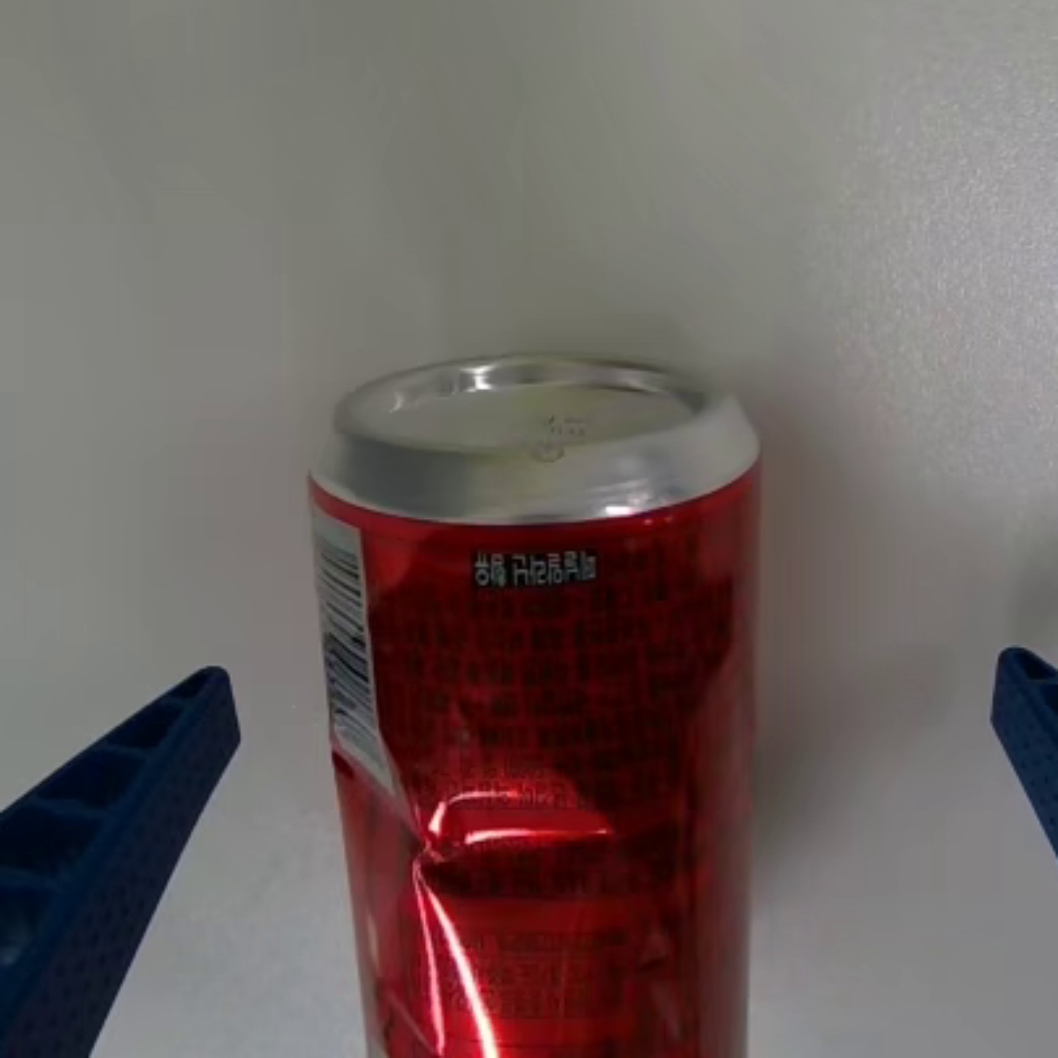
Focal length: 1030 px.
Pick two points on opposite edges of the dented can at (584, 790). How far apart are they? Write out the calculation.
True size: about 4.9 cm
Endpoints: (338, 790), (748, 790)
Apparent size = 748 - 338 = 410 px
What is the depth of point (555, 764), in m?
0.11
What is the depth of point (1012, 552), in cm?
14.1
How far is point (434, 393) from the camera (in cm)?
14.7
